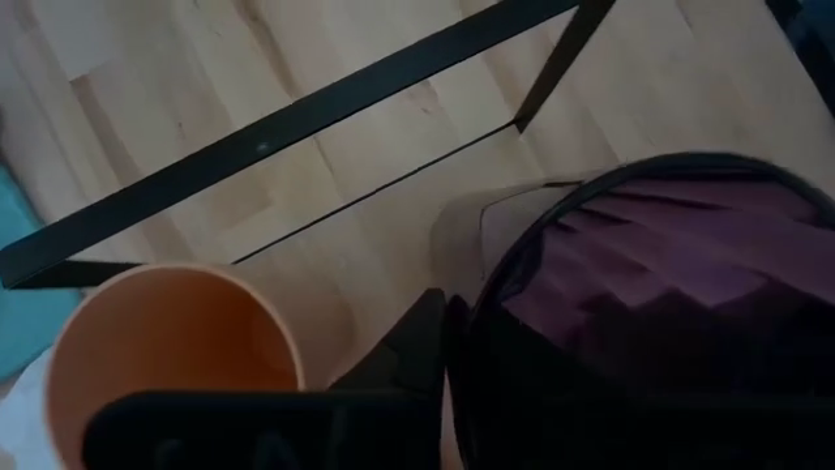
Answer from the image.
What forward distance along the gripper's pointing direction separates the fingertips from the orange cup? I need it in centimeters. Format: JSON -> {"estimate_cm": 4.4}
need to line the fingers up with the orange cup, which way, left or right? Format: JSON -> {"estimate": "left"}
